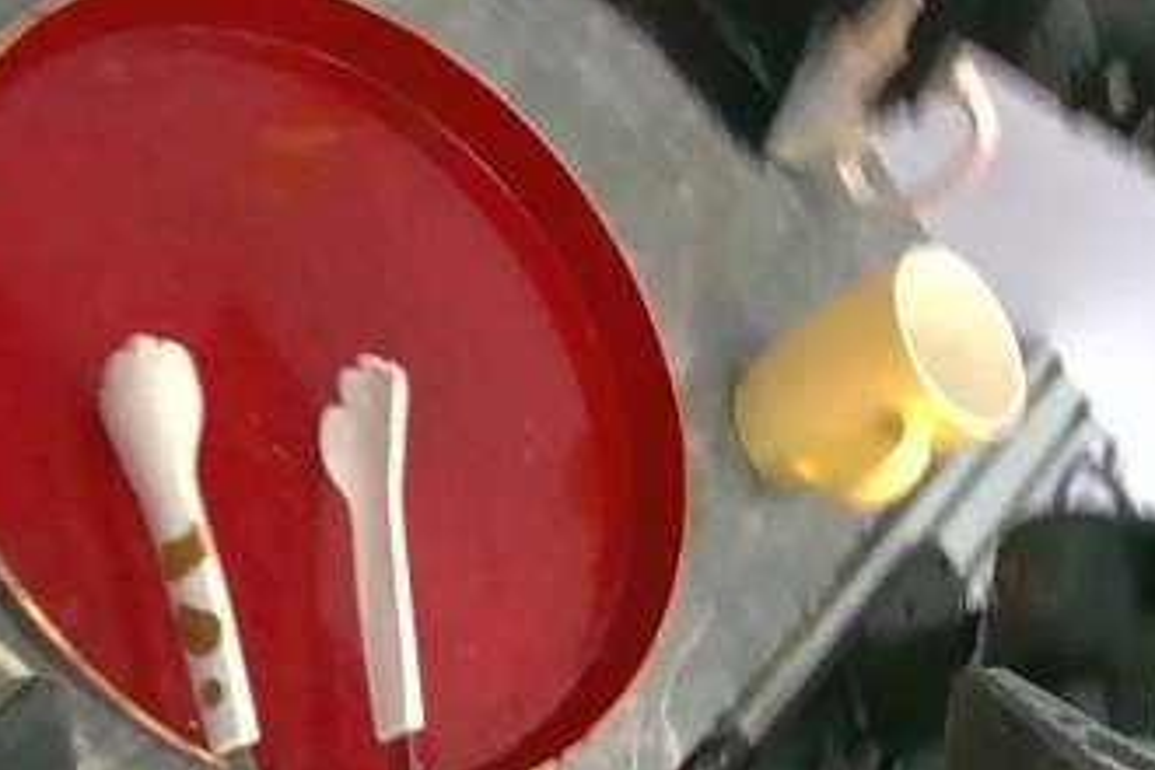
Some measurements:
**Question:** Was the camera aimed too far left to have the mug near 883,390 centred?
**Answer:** yes

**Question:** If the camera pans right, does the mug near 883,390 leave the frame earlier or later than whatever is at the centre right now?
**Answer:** later

